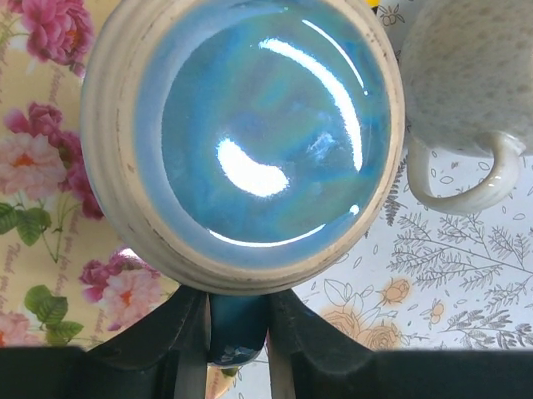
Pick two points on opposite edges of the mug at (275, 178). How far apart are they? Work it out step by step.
Actual size: about 7.5 cm
Endpoints: (89, 178), (392, 178)
Apparent size = 392 - 89 = 303 px
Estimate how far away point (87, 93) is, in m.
0.085
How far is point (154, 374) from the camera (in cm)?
5.6
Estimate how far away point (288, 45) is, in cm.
8.5
